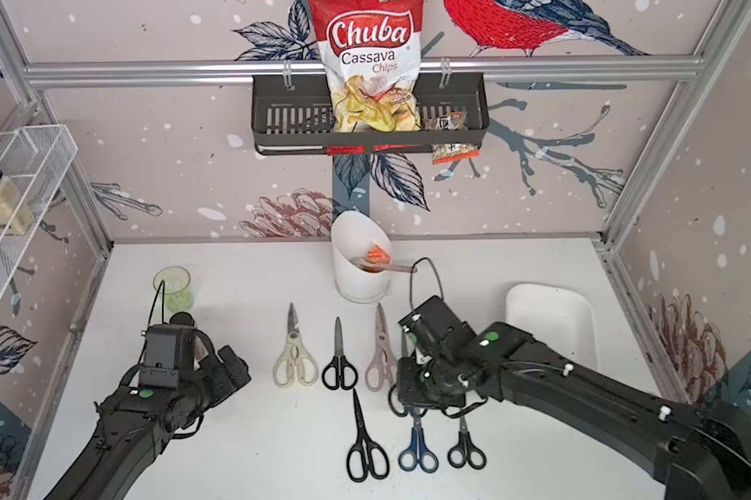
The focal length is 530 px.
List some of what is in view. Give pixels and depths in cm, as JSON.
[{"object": "small black scissors", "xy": [341, 374], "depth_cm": 100.2}, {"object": "white utensil holder cup", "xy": [362, 254], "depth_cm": 112.9}, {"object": "small snack packet", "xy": [443, 152], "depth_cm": 91.1}, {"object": "orange utensil in cup", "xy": [377, 259], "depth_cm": 109.6}]
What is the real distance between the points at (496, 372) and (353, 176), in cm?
69.4
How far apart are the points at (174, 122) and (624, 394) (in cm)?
92.1
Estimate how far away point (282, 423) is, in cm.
93.3
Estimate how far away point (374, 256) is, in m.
1.097
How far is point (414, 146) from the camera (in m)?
0.921
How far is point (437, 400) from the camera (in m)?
0.747
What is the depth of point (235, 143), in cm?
110.3
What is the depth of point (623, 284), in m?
1.206
